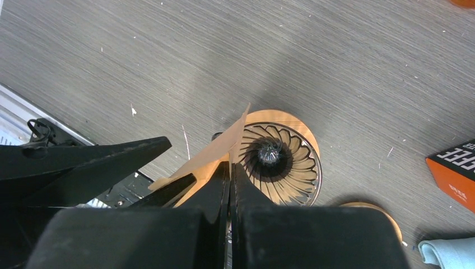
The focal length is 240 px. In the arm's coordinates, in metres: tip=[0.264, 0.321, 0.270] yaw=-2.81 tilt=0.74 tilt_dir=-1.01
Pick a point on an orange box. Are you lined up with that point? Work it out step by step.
Orange box: at (451, 163)
Spot straight below the gripper: (256, 134)
Error right in the picture ~ 0.246 m
Error up in the picture ~ -0.042 m
Picture right, in the arm's axes = (cos(yaw), sin(yaw)) = (cos(-2.81), sin(-2.81)) = (-0.946, -0.326)
Picture up, in the arm's axes = (-sin(yaw), cos(yaw)) = (0.326, -0.946)
Move = error right * picture right + error up * picture up = 0.246 * (-0.946, -0.326) + (-0.042) * (0.326, -0.946) = (-0.246, -0.040) m
New position = tip + move = (0.264, 0.321) + (-0.246, -0.040) = (0.018, 0.281) m
Distance to move = sqrt((-0.246)**2 + (-0.040)**2) = 0.249 m
Lined up (within 0.02 m)? 0.249 >= 0.02, so no
